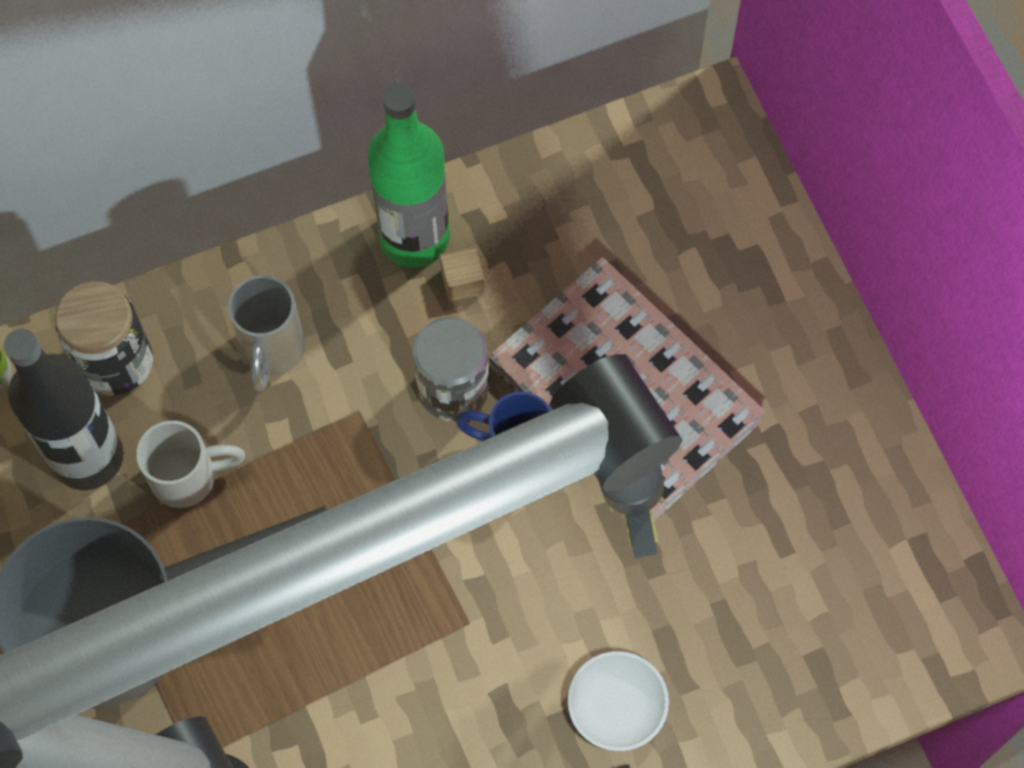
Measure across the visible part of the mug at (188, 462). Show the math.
Physical size ~ 8.4 cm
Edge pixels: (154, 426), (211, 486)
Size in pixels = sqrt((211 - 154)**2 + (486 - 426)**2) = 83 px
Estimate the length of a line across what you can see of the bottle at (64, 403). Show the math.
Physical size ~ 7.3 cm
Edge pixels: (25, 429), (91, 386)
Size in pixels = sqrt((91 - 25)**2 + (429 - 386)**2) = 79 px
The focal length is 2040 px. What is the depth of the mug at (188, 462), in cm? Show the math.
Depth = focal length * physical size / size in pixels = 2040 * 8.4 / 83 = 206.5 cm
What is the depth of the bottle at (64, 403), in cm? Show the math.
Depth = focal length * physical size / size in pixels = 2040 * 7.3 / 79 = 188.5 cm
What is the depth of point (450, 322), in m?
2.046
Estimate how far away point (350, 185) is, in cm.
242.4
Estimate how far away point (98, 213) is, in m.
2.250
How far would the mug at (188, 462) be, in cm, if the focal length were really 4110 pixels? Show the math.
Depth = focal length * physical size / size in pixels = 4110 * 8.4 / 83 = 416.0 cm
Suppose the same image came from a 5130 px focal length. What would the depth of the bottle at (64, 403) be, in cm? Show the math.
Depth = focal length * physical size / size in pixels = 5130 * 7.3 / 79 = 474.0 cm
